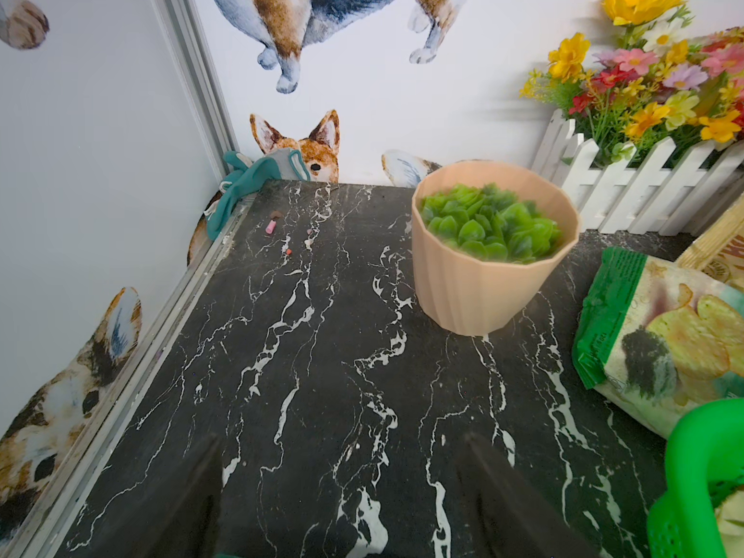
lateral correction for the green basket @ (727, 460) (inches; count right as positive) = 9.7
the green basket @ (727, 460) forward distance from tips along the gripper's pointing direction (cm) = 7.0
